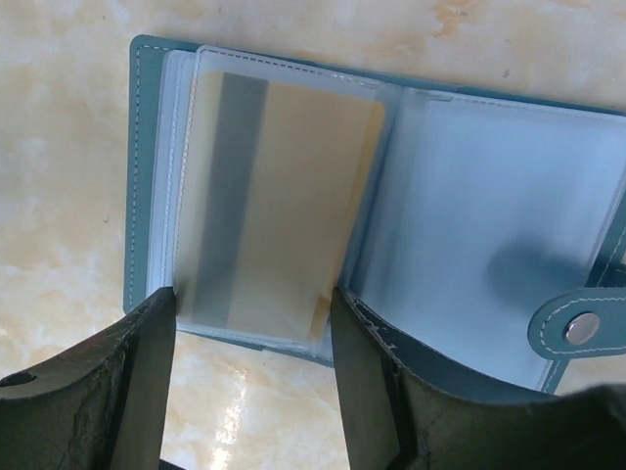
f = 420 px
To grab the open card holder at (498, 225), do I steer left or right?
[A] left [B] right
[B] right
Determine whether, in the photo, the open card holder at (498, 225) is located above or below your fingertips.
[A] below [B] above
[B] above
